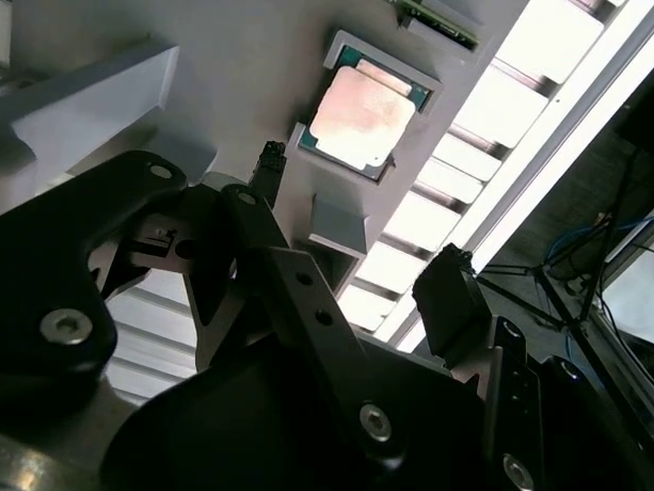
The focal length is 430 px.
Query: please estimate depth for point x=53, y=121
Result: 12.5 centimetres
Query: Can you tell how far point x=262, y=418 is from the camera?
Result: 6.4 centimetres
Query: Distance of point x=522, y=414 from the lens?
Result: 8.0 centimetres
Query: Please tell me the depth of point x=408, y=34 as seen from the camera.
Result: 20.1 centimetres
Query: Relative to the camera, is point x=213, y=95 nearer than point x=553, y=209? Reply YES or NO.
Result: YES
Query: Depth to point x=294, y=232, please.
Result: 26.5 centimetres
